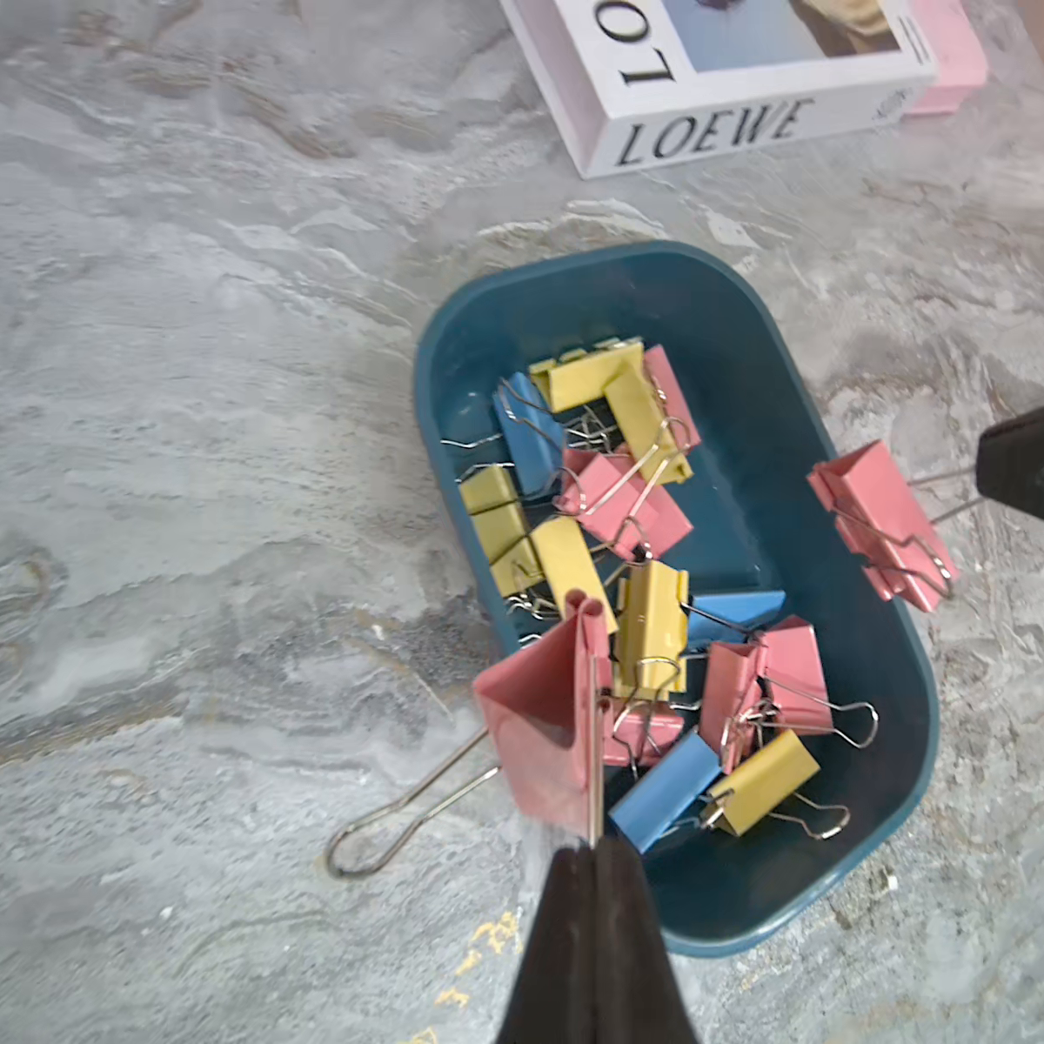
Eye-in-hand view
After spinning the image half a turn, is the yellow clip at (x=772, y=773) on the left-hand side? Format: JSON

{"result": "yes"}

Which half of the photo should I crop off to remove the yellow clip at (x=772, y=773), left or right? Format: JSON

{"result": "right"}

To move the blue binder clip at (x=645, y=813) onto the spot of the pink clip at (x=882, y=524) by the shortest path, which way does it go in the image, right or left? Format: JSON

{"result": "right"}

After a quarter turn clockwise of the image, which of the yellow clip at (x=772, y=773) or the pink clip at (x=882, y=524) lies closer to the right edge? Format: JSON

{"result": "the pink clip"}

